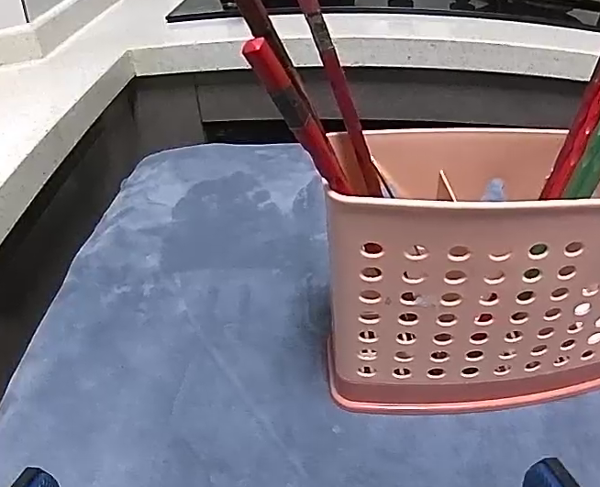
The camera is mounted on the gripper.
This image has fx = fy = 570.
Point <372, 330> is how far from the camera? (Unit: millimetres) 279 mm
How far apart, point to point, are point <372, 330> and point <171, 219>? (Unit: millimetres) 250 mm
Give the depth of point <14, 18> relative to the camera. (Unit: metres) 0.669 m
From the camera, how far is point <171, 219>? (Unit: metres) 0.472 m
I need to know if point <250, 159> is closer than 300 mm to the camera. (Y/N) N
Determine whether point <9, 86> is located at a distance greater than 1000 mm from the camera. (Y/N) N
